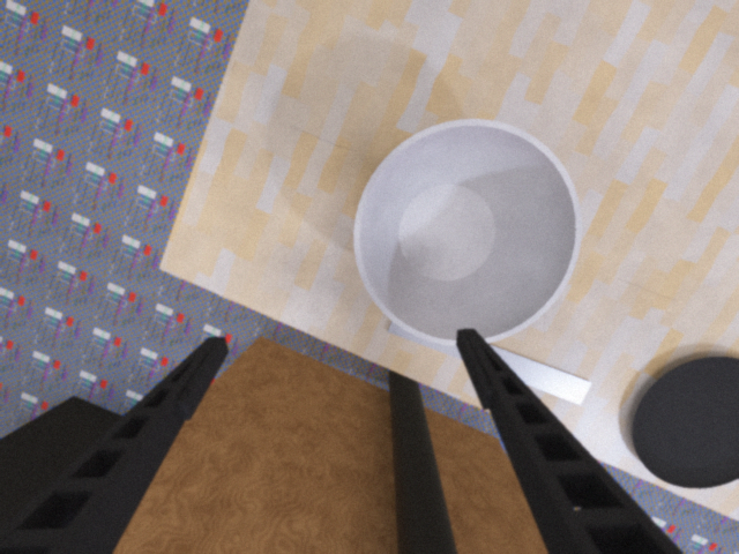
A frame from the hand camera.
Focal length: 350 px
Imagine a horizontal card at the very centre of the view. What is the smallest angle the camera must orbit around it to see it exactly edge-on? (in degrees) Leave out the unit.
80
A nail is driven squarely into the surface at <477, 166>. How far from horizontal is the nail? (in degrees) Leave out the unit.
32
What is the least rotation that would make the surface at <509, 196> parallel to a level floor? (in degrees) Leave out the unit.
57
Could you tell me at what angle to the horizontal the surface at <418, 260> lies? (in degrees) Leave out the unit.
0
